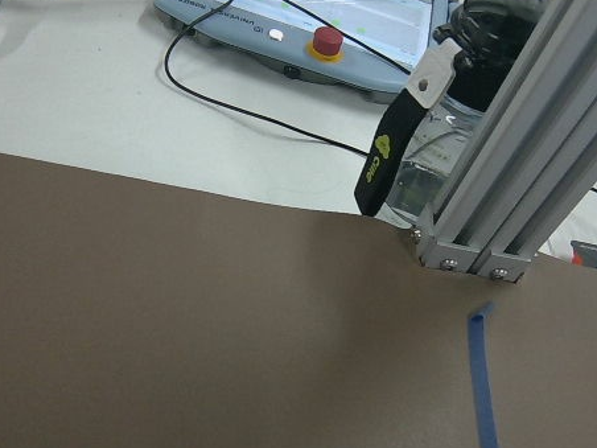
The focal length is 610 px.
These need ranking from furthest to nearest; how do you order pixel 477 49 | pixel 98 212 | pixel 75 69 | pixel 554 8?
pixel 75 69 > pixel 98 212 > pixel 477 49 > pixel 554 8

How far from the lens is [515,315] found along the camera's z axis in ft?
1.156

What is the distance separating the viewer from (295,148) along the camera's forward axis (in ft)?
1.861

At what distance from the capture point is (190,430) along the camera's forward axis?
26.9 cm

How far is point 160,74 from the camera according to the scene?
1.944ft

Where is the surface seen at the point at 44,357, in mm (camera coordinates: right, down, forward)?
(-112, 59, 279)

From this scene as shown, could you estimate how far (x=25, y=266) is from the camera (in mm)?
308

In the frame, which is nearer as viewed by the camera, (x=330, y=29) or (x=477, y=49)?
(x=477, y=49)

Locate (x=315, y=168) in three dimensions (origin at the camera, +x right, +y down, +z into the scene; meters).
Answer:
(0.015, -0.050, 0.556)

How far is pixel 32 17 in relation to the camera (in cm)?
60.2

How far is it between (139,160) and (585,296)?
354 millimetres

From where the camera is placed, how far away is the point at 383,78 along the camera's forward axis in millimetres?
612

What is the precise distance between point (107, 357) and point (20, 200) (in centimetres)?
10.5

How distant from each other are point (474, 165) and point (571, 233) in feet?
1.039

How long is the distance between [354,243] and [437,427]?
11.7cm

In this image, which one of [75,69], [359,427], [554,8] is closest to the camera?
[554,8]

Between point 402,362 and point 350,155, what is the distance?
0.980 feet

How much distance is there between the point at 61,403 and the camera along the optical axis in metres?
0.266

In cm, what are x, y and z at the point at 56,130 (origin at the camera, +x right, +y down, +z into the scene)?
(-19.4, -7.5, 51.6)

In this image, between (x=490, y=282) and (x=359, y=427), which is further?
(x=490, y=282)

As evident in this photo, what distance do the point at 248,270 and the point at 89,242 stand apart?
8.2cm

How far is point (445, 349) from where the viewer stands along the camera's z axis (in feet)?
1.067

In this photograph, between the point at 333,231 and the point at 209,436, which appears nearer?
the point at 209,436
